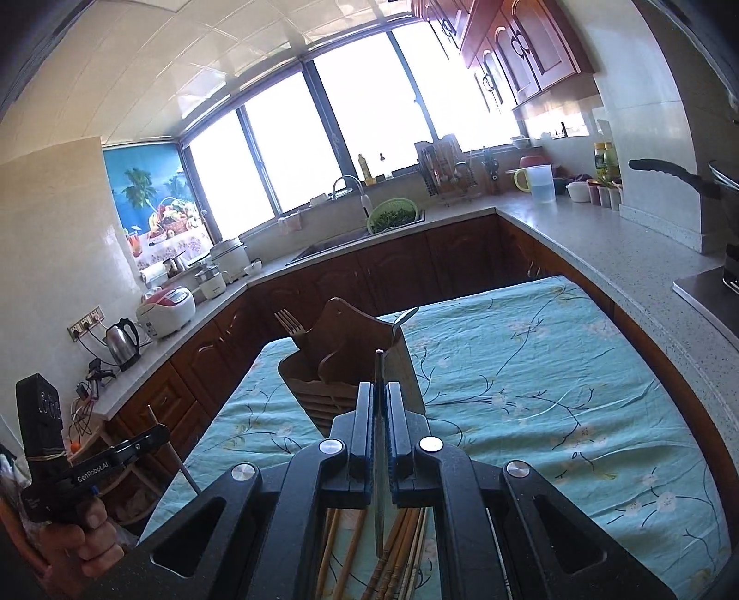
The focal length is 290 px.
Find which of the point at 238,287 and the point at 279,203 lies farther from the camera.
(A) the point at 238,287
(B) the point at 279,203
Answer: (B)
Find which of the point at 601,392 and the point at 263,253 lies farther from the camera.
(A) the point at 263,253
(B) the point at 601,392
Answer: (A)
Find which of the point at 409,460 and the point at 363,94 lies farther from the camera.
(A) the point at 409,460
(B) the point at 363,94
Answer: (B)
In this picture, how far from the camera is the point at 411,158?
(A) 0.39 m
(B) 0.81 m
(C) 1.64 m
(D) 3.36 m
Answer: (C)
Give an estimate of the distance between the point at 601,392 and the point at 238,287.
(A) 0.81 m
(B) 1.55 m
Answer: (B)
